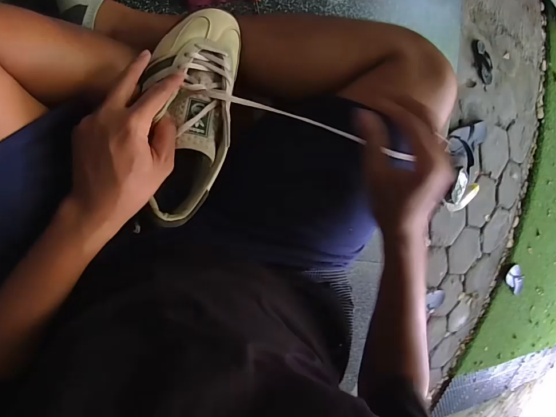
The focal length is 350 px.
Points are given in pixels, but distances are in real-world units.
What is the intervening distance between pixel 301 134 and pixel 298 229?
0.13m

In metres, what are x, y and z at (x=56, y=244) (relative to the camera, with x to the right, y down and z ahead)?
(-0.194, 0.030, 0.263)

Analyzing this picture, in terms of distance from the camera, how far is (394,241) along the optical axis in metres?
0.34

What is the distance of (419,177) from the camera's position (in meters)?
0.30

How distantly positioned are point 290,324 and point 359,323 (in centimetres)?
16.7

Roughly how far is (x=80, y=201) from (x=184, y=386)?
177 mm

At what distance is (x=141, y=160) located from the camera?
0.890 feet

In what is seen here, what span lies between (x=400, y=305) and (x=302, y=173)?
8.29 inches

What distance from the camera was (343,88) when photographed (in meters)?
0.40

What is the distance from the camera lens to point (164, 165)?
30.0cm

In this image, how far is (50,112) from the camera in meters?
0.26

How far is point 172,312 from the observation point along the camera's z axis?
25.9 centimetres

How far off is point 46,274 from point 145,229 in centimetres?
12.6

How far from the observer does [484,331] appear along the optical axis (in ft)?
4.75

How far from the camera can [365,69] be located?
0.38m

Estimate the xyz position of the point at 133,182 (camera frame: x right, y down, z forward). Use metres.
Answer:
(-0.120, -0.023, 0.276)

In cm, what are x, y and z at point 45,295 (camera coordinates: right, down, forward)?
(-20.6, 7.6, 25.6)

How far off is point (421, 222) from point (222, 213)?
0.736ft
